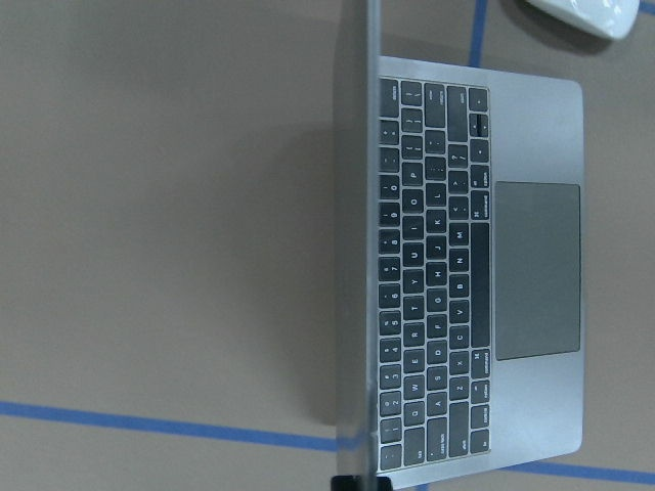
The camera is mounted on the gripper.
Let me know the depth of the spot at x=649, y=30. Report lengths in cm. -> ~39.7 centimeters
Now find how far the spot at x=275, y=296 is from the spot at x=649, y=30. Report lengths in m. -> ~0.382 meters
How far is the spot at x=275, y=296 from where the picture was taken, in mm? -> ~364 millimeters
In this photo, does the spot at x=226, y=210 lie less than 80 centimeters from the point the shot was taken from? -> Yes
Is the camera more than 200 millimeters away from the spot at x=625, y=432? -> Yes
